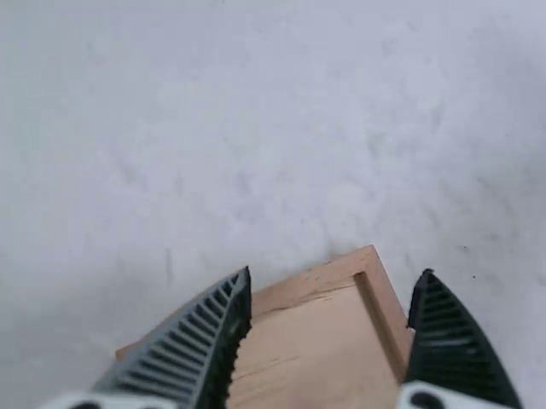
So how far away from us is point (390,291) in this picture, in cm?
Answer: 17.9
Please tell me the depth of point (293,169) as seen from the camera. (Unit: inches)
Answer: 7.5
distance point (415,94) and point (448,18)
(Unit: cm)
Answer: 5.6
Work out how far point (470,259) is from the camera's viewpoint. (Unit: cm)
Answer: 19.0
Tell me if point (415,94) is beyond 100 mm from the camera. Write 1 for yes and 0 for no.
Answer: 1
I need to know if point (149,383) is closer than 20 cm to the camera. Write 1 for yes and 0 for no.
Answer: 1
